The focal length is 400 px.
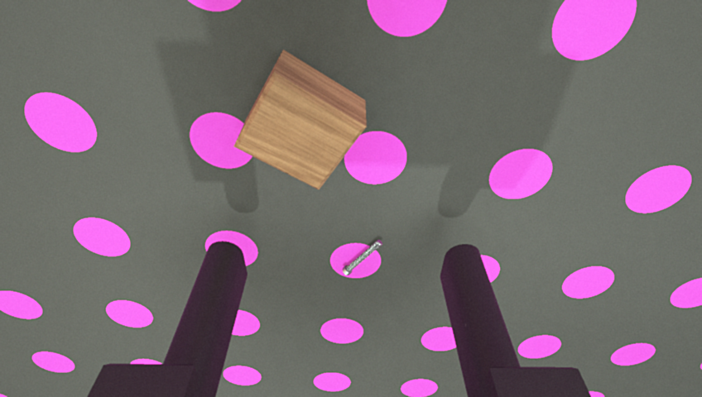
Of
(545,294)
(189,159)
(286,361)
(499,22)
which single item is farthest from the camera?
(286,361)

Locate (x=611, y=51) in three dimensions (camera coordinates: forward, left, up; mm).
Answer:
(130, -84, 48)

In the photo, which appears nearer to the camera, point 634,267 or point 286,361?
point 634,267

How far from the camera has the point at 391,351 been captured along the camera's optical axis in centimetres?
24.0

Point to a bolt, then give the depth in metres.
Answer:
(361,258), 0.186 metres

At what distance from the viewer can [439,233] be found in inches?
7.10

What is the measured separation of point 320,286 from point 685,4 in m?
0.176

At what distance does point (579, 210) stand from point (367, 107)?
10.3 centimetres

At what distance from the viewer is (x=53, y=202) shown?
0.560 feet

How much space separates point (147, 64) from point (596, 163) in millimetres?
168

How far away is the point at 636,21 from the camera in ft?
0.406

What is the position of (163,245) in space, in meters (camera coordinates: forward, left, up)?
(0.186, 0.087, -0.022)

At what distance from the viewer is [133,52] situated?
0.131 meters

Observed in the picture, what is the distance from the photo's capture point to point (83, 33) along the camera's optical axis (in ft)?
0.418

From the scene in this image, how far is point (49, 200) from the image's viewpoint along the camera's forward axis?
0.558ft

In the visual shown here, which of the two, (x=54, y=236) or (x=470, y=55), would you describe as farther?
(x=54, y=236)

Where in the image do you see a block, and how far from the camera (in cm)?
(302, 121), 12.2 cm

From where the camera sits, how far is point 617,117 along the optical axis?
14.4 cm

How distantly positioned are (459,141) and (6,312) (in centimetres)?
25.4
